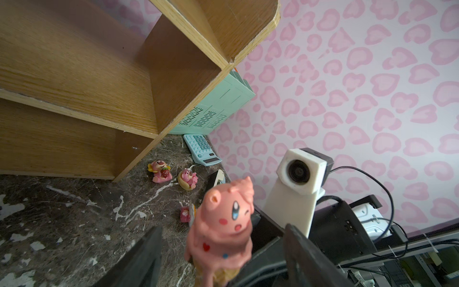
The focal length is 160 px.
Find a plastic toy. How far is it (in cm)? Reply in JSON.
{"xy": [219, 241], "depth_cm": 8.5}
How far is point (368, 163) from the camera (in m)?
0.565
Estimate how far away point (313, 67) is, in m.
0.618
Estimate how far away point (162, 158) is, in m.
0.476
